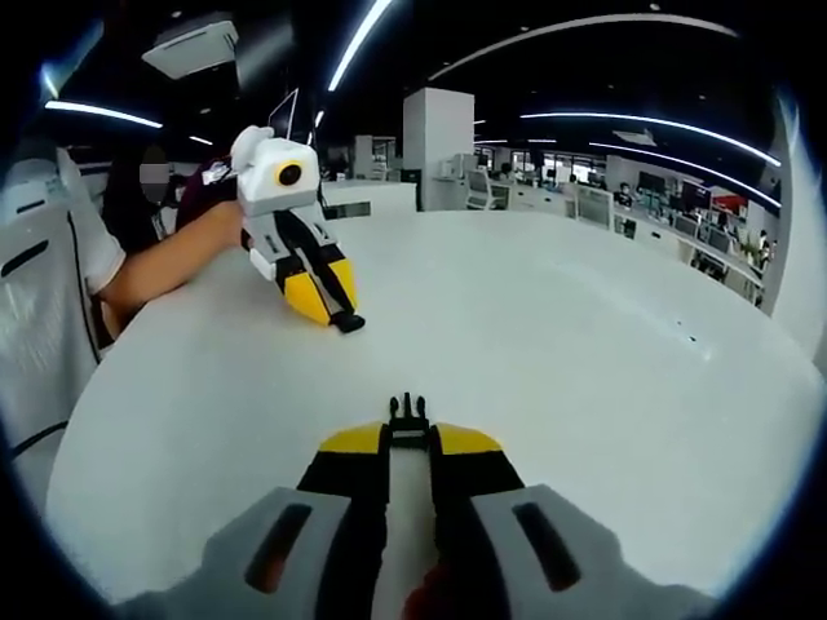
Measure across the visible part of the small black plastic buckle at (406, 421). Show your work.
Actual size ~ 1.9 cm
Opposite edges: (390, 421), (428, 421)
Apparent size = 428 - 390 = 38 px
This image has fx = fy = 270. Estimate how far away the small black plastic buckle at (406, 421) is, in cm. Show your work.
Distance = focal length * actual size / apparent size = 270 * 1.9 / 38 = 13.5 cm
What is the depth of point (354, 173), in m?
5.033
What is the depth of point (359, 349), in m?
0.187
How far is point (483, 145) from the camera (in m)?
4.991
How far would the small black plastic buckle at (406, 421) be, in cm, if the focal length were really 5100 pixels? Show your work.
Distance = focal length * actual size / apparent size = 5100 * 1.9 / 38 = 255.0 cm
